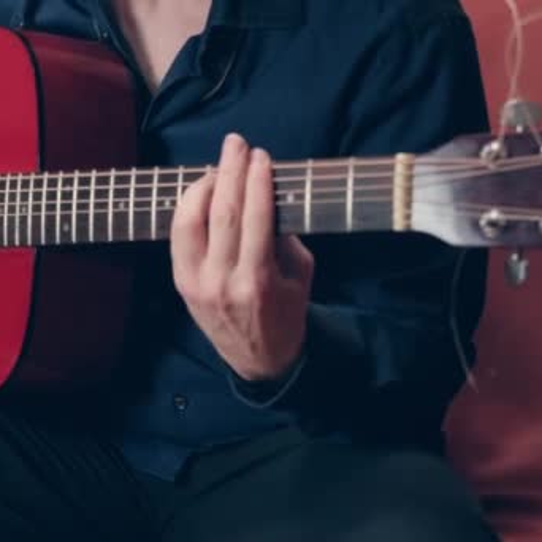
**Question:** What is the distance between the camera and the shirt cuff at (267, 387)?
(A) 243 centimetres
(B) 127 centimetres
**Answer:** (B)

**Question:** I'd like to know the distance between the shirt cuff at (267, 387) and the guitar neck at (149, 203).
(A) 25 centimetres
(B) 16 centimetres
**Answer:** (B)

